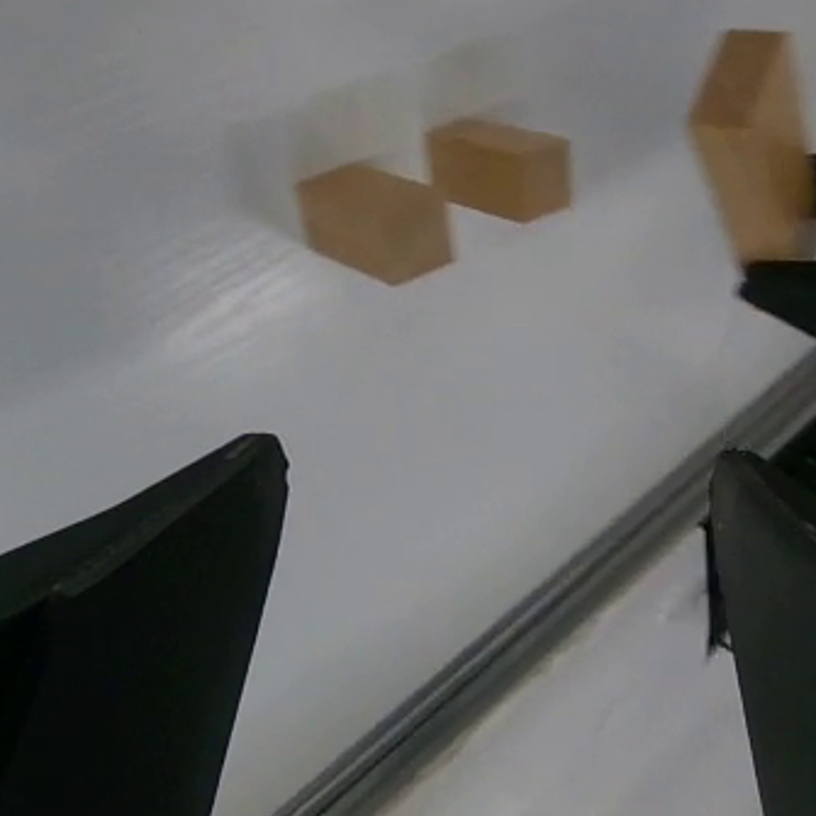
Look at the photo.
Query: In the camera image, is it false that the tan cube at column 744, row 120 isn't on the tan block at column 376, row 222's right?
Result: yes
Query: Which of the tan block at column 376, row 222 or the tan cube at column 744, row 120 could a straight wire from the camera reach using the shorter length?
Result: the tan cube
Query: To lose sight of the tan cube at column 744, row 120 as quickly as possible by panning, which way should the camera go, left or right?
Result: left
